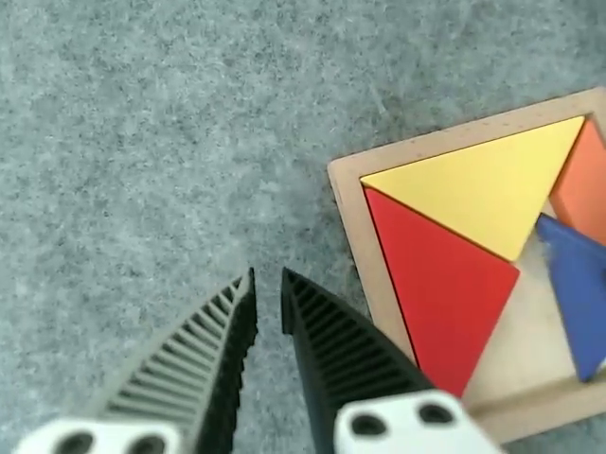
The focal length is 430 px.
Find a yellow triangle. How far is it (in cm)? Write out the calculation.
Location: (487, 189)
Edge pixels: (472, 147), (502, 256)
Apparent size = √((502 − 472)² + (256 − 147)²) = 113 px
Physical size ≈ 4.6 cm
Depth = focal length × physical size ÷ apparent size = 430 × 4.6 ÷ 113 = 17.5 cm
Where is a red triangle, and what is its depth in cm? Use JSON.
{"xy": [453, 286], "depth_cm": 16.6}
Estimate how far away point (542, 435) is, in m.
0.166
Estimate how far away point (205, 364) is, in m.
0.089
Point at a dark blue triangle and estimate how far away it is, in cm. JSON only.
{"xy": [575, 257], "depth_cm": 16.8}
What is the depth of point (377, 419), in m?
0.075
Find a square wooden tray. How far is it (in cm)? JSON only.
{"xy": [525, 392], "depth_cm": 16.6}
